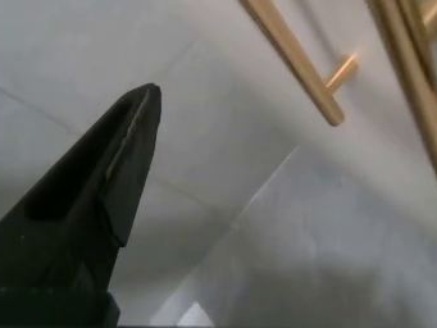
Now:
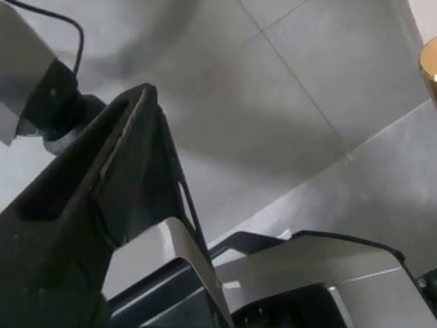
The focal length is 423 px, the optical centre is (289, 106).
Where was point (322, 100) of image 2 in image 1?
[188, 188]
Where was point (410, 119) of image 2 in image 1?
[282, 173]
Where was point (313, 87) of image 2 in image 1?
[175, 180]
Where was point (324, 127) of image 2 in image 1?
[200, 211]
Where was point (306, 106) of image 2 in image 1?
[175, 199]
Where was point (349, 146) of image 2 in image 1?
[231, 219]
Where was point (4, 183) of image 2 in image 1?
out of view
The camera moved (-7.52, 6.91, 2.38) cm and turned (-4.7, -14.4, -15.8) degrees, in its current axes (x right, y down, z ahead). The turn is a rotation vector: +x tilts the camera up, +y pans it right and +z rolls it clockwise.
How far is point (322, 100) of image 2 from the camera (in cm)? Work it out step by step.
In image 1: (188, 188)
Lens distortion: small
Corrected for the turn = (188, 188) rotated by (4.7, 14.4, 15.8) degrees = (282, 136)
Disparity in x = 282 - 322 = -40 px
Pixels from centre = 282 - 289 = -7 px
Depth = (focal length * move right - pixels from centre * move ahead) / disparity = (423 * (-7.52) - (-7) * 2.38) / (-40) = (-3180.96 - (-16.66)) / (-40) = -3164.3 / (-40) = 79.1 cm
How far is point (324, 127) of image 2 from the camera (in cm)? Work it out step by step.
In image 1: (200, 211)
Lens distortion: small
Corrected for the turn = (200, 211) rotated by (4.7, 14.4, 15.8) degrees = (287, 160)
Disparity in x = 287 - 324 = -37 px
Pixels from centre = 287 - 289 = -2 px
Depth = (focal length * move right - pixels from centre * move ahead) / disparity = (423 * (-7.52) - (-2) * 2.38) / (-37) = (-3180.96 - (-4.76)) / (-37) = -3176.2 / (-37) = 85.8 cm
